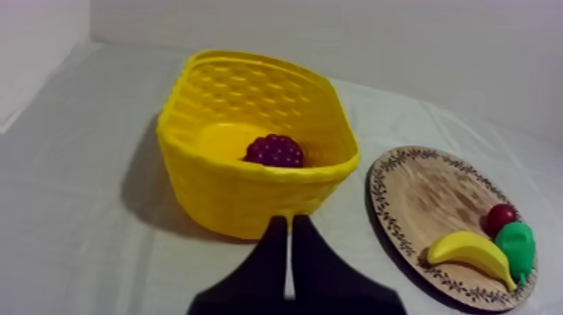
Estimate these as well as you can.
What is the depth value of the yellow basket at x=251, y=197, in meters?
about 0.272 meters
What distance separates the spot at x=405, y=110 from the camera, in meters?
about 0.693 meters
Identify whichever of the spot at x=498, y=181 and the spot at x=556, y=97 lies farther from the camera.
the spot at x=556, y=97
